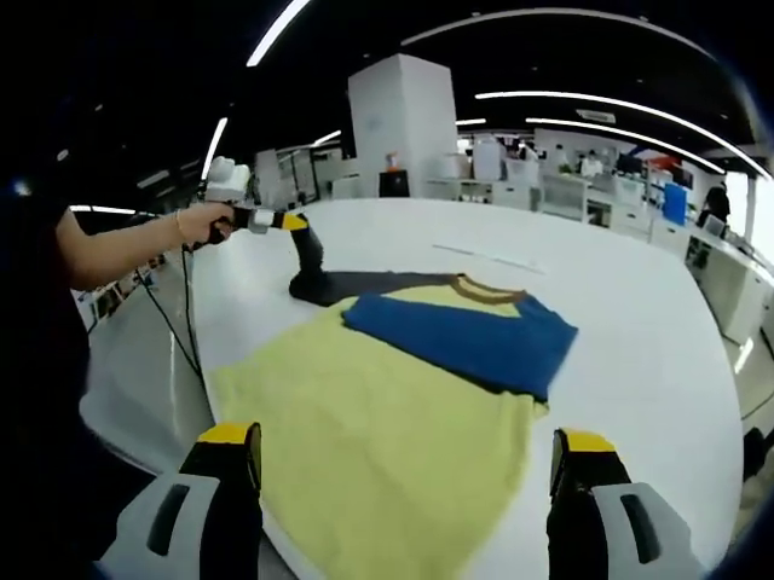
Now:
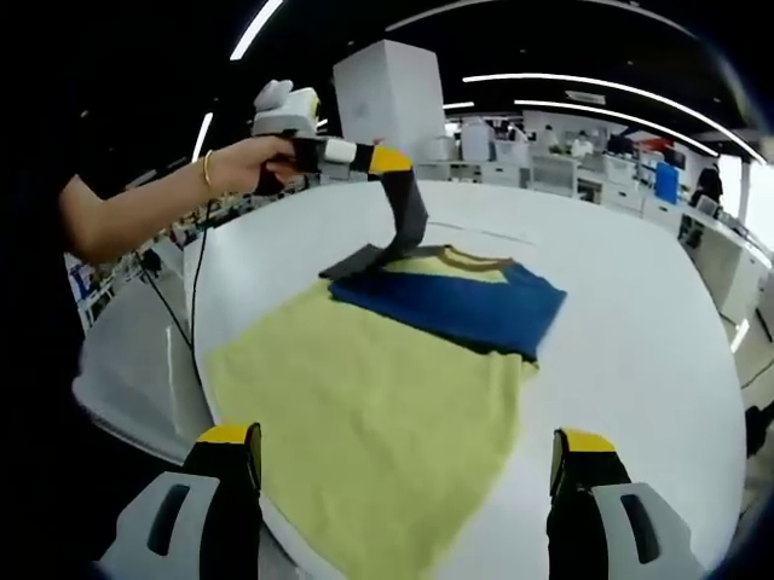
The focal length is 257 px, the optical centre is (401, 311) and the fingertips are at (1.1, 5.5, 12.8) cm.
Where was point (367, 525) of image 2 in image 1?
[375, 555]
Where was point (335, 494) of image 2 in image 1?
[344, 525]
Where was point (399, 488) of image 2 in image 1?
[407, 521]
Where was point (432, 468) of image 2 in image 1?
[441, 504]
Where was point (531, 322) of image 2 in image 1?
[543, 360]
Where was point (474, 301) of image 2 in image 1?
[488, 336]
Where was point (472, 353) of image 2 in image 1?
[484, 392]
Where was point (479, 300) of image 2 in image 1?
[492, 335]
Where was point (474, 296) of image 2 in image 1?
[488, 331]
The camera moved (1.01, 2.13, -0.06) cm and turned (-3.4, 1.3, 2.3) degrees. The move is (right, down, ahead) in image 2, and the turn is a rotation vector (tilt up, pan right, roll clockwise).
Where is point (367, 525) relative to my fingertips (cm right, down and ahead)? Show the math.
Match in image 1: (375, 555)
Lens distortion: too large to triangulate
Depth by eye: about 12.9 cm
Right of the camera: about -2.3 cm
Down from the camera: about 14.7 cm
Offset = (right, down, depth) - fingertips = (-2.3, 14.7, 12.9) - (1.1, 5.5, 12.8) = (-3.4, 9.2, 0.1) cm
Between the fingers? no
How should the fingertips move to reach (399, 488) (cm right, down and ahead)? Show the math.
Match in image 1: (407, 521)
Lens distortion: too large to triangulate
Depth by eye: about 15.2 cm
Right of the camera: about -0.1 cm
Down from the camera: about 12.7 cm
Offset = (right, down, depth) - fingertips = (-0.1, 12.7, 15.2) - (1.1, 5.5, 12.8) = (-1.2, 7.2, 2.4) cm
Between the fingers? no
